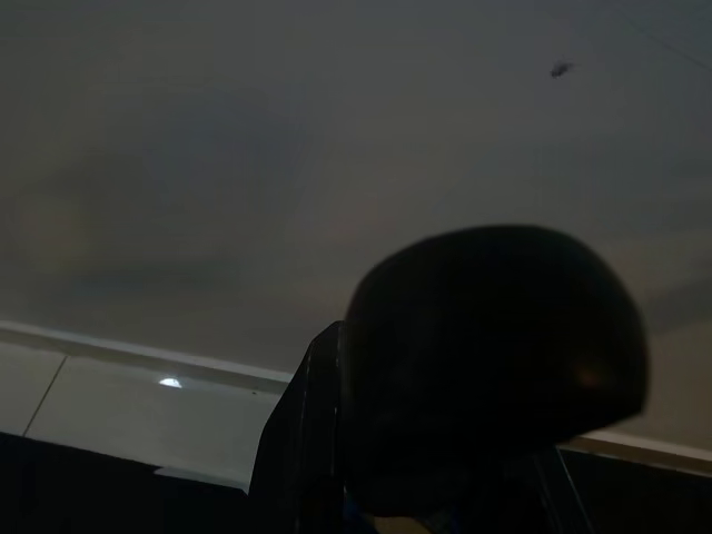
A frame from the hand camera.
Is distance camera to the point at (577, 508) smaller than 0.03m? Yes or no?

No

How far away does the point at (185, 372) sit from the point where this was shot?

0.687m.

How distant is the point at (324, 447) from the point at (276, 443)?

Approximately 0.009m.

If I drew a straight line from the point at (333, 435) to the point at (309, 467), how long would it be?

~0.006m

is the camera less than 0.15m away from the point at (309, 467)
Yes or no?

Yes

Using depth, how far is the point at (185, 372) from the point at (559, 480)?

Around 0.697m, point to point.

